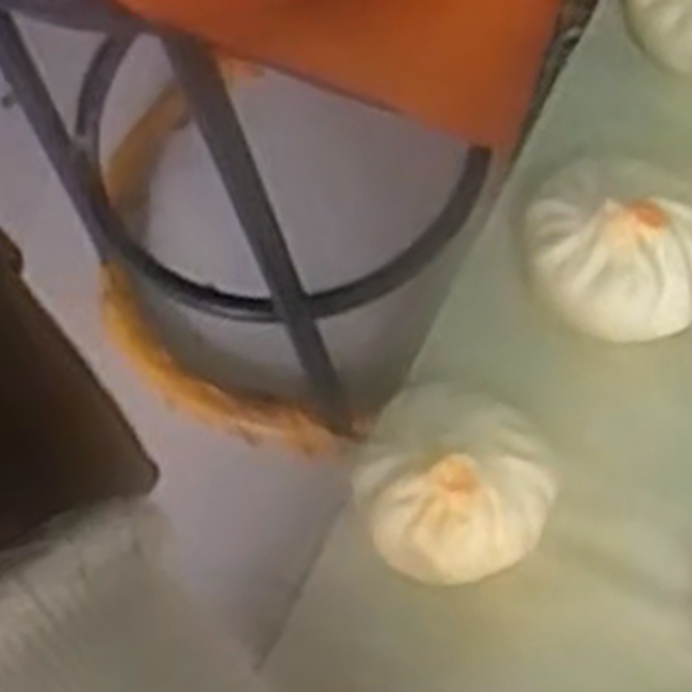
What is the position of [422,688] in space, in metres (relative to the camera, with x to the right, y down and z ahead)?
(0.021, 0.096, 0.451)

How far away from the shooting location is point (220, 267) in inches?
54.26

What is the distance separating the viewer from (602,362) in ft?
1.532

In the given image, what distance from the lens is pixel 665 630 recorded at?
436 millimetres

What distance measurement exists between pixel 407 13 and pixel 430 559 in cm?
28.6

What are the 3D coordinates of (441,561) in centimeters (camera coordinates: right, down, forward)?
(2.5, 5.8, 43.1)

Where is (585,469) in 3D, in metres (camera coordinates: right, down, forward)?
(0.068, 0.035, 0.458)

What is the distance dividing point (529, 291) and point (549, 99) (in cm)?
7.7

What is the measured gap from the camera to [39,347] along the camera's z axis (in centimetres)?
25.4

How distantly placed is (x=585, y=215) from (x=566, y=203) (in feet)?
0.033

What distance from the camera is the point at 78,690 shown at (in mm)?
229

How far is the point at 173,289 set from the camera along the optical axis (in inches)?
46.78

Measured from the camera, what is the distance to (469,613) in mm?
457

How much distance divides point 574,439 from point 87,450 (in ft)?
0.778

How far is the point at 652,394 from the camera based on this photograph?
46.0cm

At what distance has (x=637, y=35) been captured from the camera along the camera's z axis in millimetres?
493
